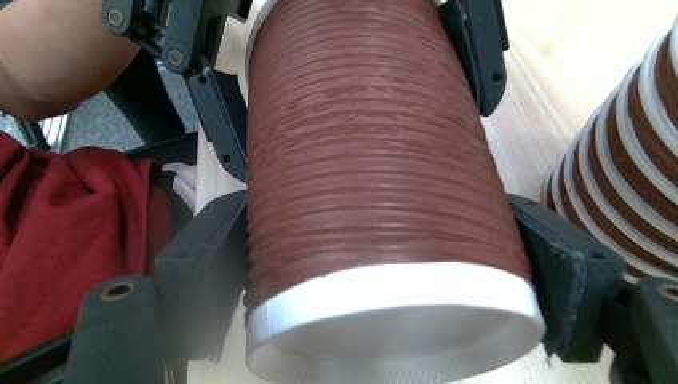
### How far from the camera would you say the spot at pixel <255, 114> is? Report lengths in cm.
Roughly 8.7 cm from the viewpoint.

### How far does the camera sit from the spot at pixel <662, 104>? Report lengths in cm.
Its depth is about 10.3 cm.

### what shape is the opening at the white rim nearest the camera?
It's round, and looks like a wide oval from this angle.

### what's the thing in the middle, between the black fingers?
a brown ribbed cup

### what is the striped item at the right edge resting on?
a light wooden table

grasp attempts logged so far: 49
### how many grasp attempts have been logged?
49 grasp attempts

### Can you tell how far the cup @ <360, 160> is from the camera? Report lengths in cm.
Estimated at 6.3 cm.

### From this vantage point, how far off is the spot at pixel <558, 304>? Report lengths in cm.
6.7 cm.

